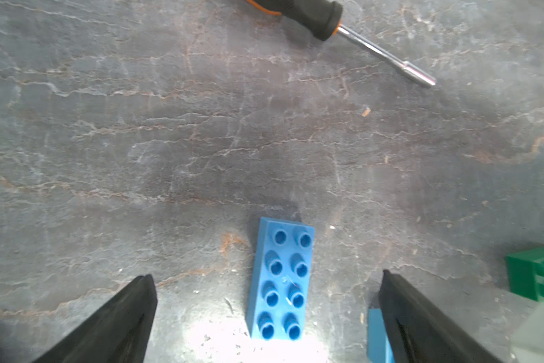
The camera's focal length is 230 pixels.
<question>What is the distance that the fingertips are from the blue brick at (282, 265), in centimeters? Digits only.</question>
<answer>4.2</answer>
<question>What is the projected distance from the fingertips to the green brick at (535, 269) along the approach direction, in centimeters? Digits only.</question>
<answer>7.3</answer>
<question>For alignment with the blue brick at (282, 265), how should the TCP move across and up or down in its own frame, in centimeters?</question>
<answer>right by 1.1, then down by 2.3</answer>
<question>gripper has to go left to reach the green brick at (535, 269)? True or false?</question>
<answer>false</answer>
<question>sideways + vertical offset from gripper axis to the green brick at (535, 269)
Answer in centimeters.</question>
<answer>right by 22.7, then down by 7.6</answer>
